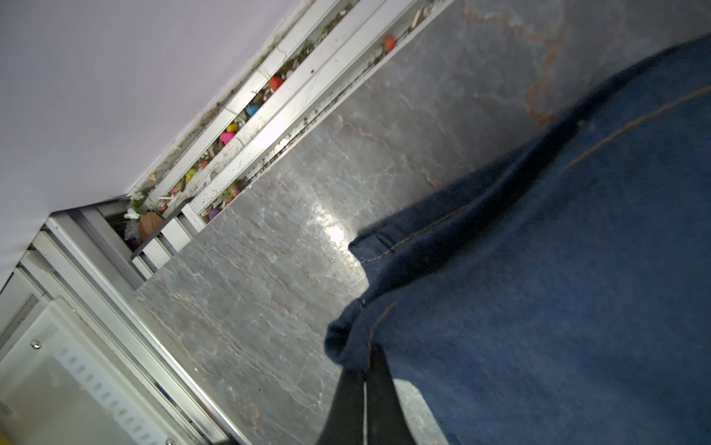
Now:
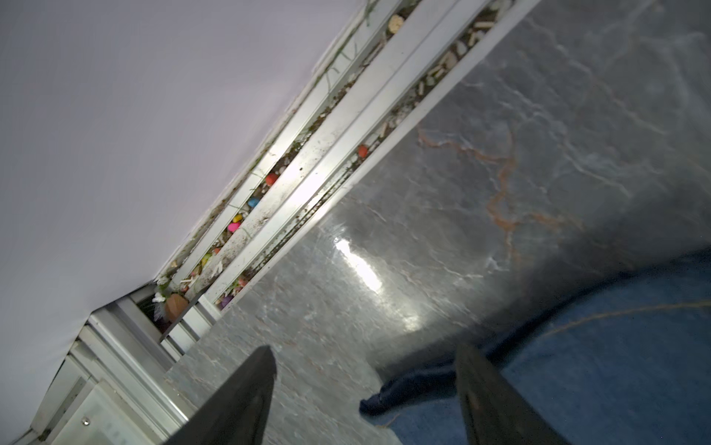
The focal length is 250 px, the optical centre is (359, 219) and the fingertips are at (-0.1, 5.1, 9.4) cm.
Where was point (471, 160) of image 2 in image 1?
[517, 40]
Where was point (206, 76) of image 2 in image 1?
out of view
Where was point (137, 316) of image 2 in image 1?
[106, 231]
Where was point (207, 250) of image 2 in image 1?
[193, 164]
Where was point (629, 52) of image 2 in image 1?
out of view
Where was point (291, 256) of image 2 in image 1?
[300, 149]
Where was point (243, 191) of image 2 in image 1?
[243, 93]
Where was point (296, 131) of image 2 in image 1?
[309, 27]
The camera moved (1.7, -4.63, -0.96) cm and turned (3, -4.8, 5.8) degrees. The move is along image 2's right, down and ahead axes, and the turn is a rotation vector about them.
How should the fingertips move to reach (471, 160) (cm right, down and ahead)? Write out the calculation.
Same point in image 1: (517, 40)
Lens distortion: small
Corrected for the turn = (517, 40) rotated by (-3, 4.8, -5.8) degrees = (522, 34)
Disparity in y = 34 - 160 = -126 px
Pixels from centre = 34 - 219 = -185 px
Depth = (focal length * move down - pixels from centre * move ahead) / disparity = (250 * (-4.63) - (-185) * (-0.96)) / (-126) = (-1157.5 - 177.6) / (-126) = -1335.1 / (-126) = 10.6 cm
Right of the camera ~ 4.8 cm
Down from the camera ~ -2.3 cm
Offset = (right, down, depth) - fingertips = (4.8, -2.3, 10.6) - (-0.1, 5.1, 9.4) = (4.9, -7.4, 1.2) cm
Between the fingers? no
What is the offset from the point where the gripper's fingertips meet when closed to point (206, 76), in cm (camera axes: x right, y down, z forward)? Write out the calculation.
Same point in image 1: out of view, so can't triangulate
Estimated depth ~ 11.2 cm
Right of the camera ~ -6.9 cm
Down from the camera ~ -6.0 cm
Offset = (right, down, depth) - fingertips = (-6.9, -6.0, 11.2) - (-0.1, 5.1, 9.4) = (-6.8, -11.1, 1.8) cm
Between the fingers? no
